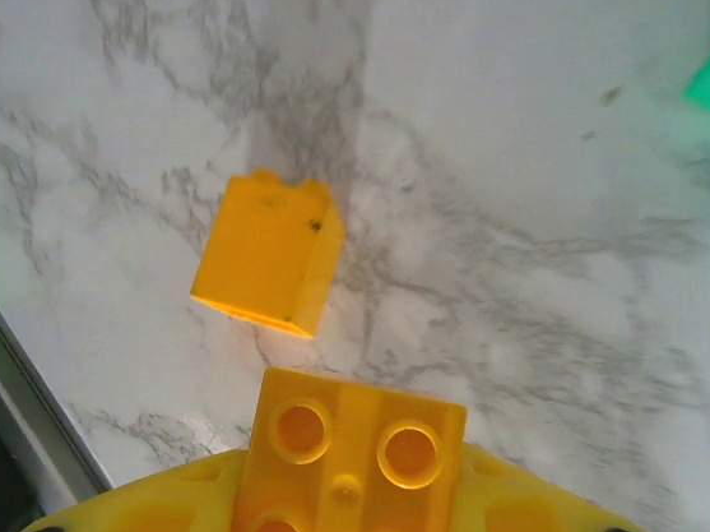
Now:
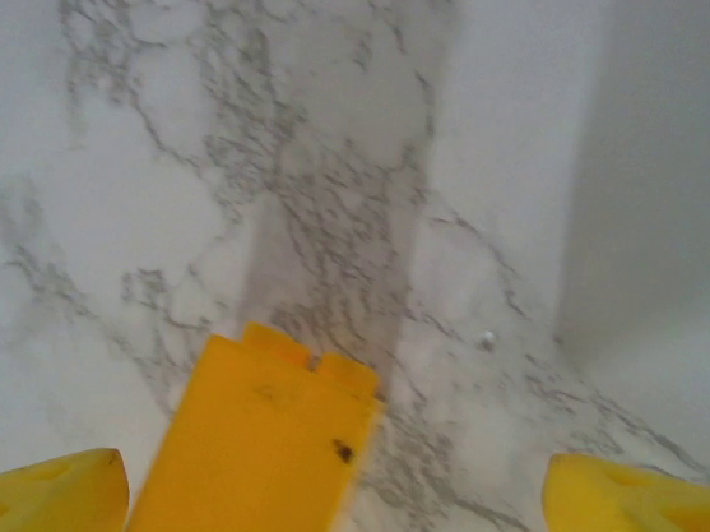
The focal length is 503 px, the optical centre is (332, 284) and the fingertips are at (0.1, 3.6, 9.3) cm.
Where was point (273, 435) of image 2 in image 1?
[273, 222]
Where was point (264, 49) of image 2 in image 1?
[244, 12]
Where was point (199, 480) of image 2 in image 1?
[232, 252]
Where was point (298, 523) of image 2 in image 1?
[292, 267]
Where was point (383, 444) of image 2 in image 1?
[346, 257]
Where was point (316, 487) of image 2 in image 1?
[301, 246]
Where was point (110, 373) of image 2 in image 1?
[160, 237]
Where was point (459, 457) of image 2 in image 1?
[394, 257]
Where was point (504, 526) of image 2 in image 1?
[424, 293]
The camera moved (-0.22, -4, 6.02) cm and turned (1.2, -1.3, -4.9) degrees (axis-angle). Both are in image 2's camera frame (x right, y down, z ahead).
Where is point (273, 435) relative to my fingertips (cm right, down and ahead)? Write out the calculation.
In image 1: (273, 222)
Lens distortion: small
Corrected for the turn = (273, 222) rotated by (-1.2, 1.3, 4.9) degrees = (290, 228)
Disparity in y = 228 - 435 = -207 px
Pixels from centre = 228 - 284 = -56 px
Depth = (focal length × move down - pixels from centre × move ahead) / disparity = (503 × (-4) - (-56) × 6.02) / (-207) = (-2012 - (-337.12)) / (-207) = -1674.88 / (-207) = 8.1 cm
Right of the camera = (x - centre x) × depth / focal length = (273 - 332) × 8.1 / 503 = -1.0 cm
Down from the camera = (y - centre y) × depth / focal length = (435 - 284) × 8.1 / 503 = 2.4 cm
Offset = (right, down, depth) - fingertips = (-1.0, 2.4, 8.1) - (0.1, 3.6, 9.3) = (-1.1, -1.2, -1.2) cm
Between the fingers? maybe
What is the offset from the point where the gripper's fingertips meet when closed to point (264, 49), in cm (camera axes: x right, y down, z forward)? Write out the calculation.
In image 1: (244, 12)
Lens distortion: small
Corrected for the turn = (244, 12) rotated by (-1.2, 1.3, 4.9) degrees = (279, 20)
Disparity in y = 20 - 49 = -29 px
Pixels from centre = 20 - 284 = -264 px
Depth = (focal length × move down - pixels from centre × move ahead) / disparity = (503 × (-4) - (-264) × 6.02) / (-29) = (-2012 - (-1589.28)) / (-29) = -422.72 / (-29) = 14.6 cm
Right of the camera = (x - centre x) × depth / focal length = (264 - 332) × 14.6 / 503 = -2.0 cm
Down from the camera = (y - centre y) × depth / focal length = (49 - 284) × 14.6 / 503 = -6.8 cm
Offset = (right, down, depth) - fingertips = (-2.0, -6.8, 14.6) - (0.1, 3.6, 9.3) = (-2.1, -10.4, 5.3) cm
Between the fingers? no
